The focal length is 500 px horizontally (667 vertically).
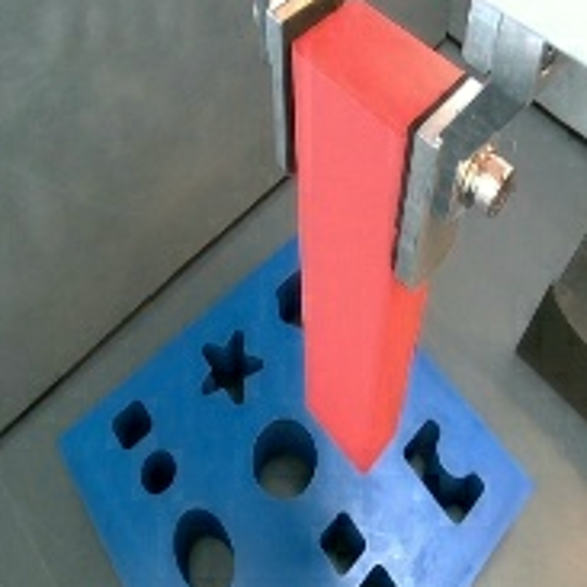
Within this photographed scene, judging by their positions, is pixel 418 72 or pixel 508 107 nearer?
pixel 508 107

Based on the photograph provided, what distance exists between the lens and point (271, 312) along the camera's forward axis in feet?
1.28

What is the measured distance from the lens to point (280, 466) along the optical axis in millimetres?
382

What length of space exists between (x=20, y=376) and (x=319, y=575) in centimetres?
25.5

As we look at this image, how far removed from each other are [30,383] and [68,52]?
0.19 metres

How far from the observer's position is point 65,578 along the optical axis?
0.35 m

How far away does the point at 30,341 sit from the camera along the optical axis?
39.9cm

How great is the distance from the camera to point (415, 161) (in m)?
0.12

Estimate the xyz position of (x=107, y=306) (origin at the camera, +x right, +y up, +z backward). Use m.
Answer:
(-0.154, -0.008, -0.428)

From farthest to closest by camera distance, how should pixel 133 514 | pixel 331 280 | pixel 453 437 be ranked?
1. pixel 453 437
2. pixel 133 514
3. pixel 331 280

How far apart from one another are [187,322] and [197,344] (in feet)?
0.22

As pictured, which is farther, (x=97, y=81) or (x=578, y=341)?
(x=97, y=81)

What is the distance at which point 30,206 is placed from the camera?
15.43 inches

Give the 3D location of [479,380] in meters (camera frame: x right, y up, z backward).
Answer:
(0.158, -0.055, -0.417)

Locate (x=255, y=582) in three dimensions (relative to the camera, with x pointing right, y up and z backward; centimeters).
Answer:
(-2.3, -13.2, -30.6)

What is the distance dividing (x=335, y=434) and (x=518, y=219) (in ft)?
1.14

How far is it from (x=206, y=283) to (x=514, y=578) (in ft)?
1.01

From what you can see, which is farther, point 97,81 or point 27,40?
point 97,81

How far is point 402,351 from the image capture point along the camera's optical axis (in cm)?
18.7

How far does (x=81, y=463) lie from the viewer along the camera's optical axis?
0.34 meters

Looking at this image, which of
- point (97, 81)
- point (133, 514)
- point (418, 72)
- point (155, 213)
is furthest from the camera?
point (155, 213)

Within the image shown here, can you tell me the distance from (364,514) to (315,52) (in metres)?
0.25

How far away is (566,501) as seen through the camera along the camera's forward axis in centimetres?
37.1
